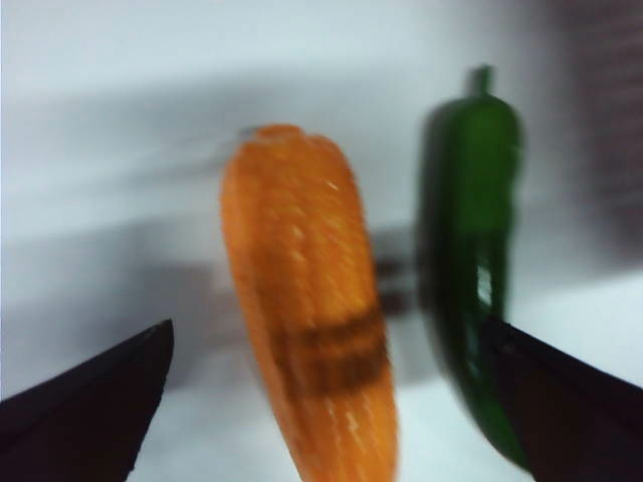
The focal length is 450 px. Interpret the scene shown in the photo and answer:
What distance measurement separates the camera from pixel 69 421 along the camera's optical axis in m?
0.078

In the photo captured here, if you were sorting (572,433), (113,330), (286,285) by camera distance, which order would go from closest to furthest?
(572,433), (286,285), (113,330)

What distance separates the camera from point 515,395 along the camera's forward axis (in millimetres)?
88

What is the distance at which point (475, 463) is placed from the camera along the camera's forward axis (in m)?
0.195

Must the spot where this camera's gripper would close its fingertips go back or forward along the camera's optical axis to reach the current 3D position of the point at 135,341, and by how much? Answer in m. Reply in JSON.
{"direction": "back", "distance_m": 0.028}

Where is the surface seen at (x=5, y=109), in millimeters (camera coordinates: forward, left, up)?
(184, 130, 53)

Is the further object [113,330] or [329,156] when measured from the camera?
[113,330]

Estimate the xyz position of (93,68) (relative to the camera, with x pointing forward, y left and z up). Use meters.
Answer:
(0.190, 0.097, 0.072)

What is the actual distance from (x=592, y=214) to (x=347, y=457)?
0.155 meters

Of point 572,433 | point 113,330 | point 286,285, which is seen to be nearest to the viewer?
point 572,433

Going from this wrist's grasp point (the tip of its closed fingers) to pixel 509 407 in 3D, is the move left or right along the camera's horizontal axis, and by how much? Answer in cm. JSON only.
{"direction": "right", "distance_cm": 3.6}

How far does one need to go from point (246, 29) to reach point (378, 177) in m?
0.086

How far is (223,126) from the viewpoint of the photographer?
0.195 m

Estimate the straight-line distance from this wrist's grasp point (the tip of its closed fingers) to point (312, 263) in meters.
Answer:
0.023

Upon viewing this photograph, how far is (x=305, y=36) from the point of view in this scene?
7.95 inches

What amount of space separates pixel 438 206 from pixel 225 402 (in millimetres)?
116

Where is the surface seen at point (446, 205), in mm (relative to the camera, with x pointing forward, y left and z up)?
(178, -46, 14)

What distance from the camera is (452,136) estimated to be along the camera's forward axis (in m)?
0.182

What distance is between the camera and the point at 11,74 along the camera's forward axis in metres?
0.185

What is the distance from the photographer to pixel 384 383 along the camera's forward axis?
0.152 metres

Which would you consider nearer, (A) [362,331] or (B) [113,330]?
(A) [362,331]

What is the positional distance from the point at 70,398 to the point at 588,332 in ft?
0.666

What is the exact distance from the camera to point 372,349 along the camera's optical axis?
0.149m

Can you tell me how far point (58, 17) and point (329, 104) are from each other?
0.386 ft

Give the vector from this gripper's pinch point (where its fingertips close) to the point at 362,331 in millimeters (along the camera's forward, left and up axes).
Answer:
(14, -11, -2)

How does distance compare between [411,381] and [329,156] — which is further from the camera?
[411,381]

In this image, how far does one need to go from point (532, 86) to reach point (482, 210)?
0.079 m
